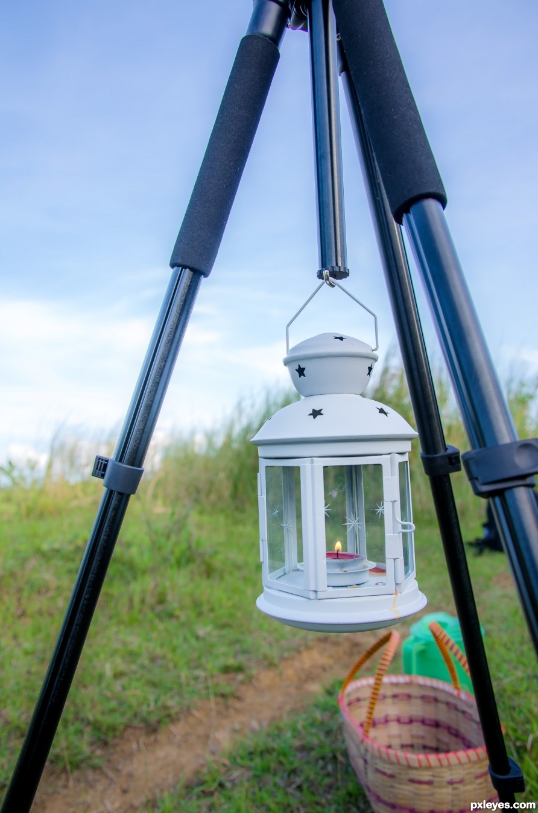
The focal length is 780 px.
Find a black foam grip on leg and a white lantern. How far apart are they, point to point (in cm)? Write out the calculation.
Black foam grip on leg: at (225, 154), depth ≈ 58.3 cm
White lantern: at (335, 497), depth ≈ 60.1 cm
Difference in the image plane ≈ 27.1 cm
Depth difference = 60.1 - 58.3 = 1.8 cm
Distance = sqrt(difference in the image plane^2 + depth difference^2) = sqrt(27.1^2 + 1.8^2) = 27.2 cm
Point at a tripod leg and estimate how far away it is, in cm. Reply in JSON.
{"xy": [432, 431], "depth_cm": 59.2}
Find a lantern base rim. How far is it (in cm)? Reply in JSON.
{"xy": [342, 609], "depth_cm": 53.7}
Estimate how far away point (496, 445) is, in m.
0.414
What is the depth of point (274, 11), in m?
0.598
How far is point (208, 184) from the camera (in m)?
0.583
